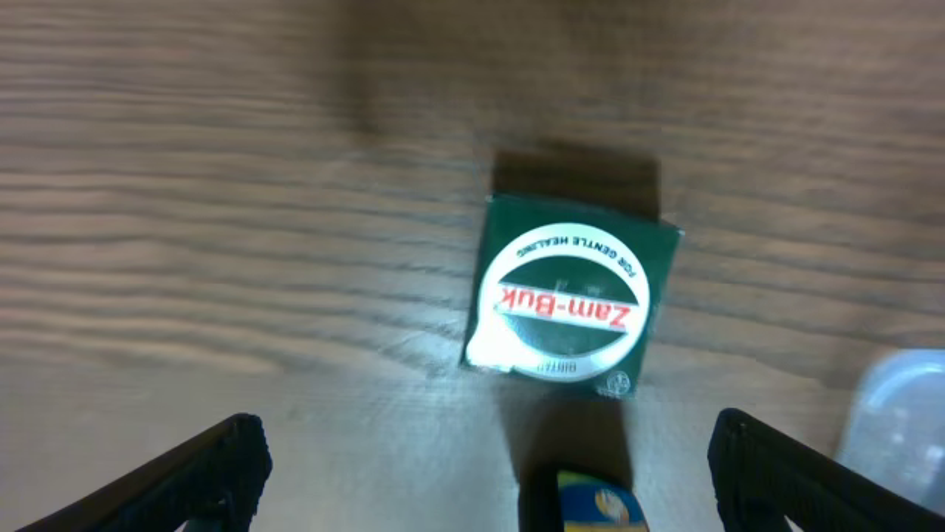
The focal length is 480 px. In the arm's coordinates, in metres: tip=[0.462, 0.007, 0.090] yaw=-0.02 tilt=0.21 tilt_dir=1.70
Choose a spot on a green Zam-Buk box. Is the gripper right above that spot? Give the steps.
Green Zam-Buk box: pixel (576, 259)
Spot straight below the gripper: (480, 315)
Error right in the picture ≈ 0.031 m
Error up in the picture ≈ 0.021 m
Picture right, in the arm's axes = (cos(yaw), sin(yaw)) = (cos(-0.02), sin(-0.02)) = (1.000, -0.020)
Picture up, in the arm's axes = (-sin(yaw), cos(yaw)) = (0.020, 1.000)
Move = error right * picture right + error up * picture up = 0.031 * (1.000, -0.020) + 0.021 * (0.020, 1.000) = (0.031, 0.020) m
Goal = tip + move = (0.462, 0.007) + (0.031, 0.020) = (0.493, 0.027) m
Distance to move = sqrt(0.031^2 + 0.020^2) = 0.037 m
Lined up (within 0.02 m)? 0.037 >= 0.02, so no
